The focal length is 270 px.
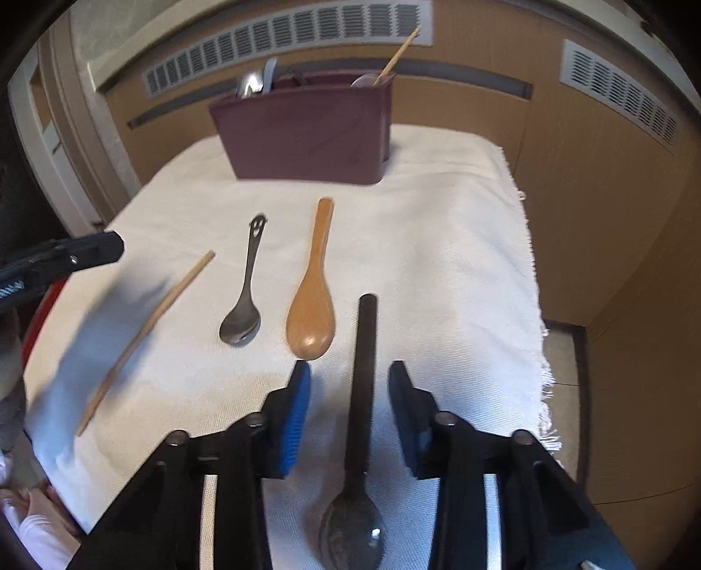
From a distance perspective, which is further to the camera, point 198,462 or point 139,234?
point 139,234

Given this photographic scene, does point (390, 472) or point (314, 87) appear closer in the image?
point (390, 472)

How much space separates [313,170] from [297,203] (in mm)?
43

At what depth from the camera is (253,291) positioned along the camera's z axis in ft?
0.597

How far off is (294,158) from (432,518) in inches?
11.90

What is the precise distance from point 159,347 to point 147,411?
1.92 inches

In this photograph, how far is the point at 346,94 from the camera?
0.173 metres

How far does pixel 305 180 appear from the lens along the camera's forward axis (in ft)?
0.861

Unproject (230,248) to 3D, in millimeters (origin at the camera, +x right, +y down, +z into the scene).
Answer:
(-101, -42, 212)

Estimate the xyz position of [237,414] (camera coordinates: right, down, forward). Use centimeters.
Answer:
(-6.3, 6.5, 13.2)

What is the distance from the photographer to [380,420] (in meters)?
0.125

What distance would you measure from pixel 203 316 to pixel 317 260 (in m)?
0.093

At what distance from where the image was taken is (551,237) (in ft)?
1.338

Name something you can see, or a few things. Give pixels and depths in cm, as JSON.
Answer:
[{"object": "black spoon", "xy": [364, 373], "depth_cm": 14.0}, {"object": "chopstick", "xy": [149, 325], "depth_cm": 17.2}]

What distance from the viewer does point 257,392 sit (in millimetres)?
140

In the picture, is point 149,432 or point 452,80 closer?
point 149,432

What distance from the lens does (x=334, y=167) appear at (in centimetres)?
24.1

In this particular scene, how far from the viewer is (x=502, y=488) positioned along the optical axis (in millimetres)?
55
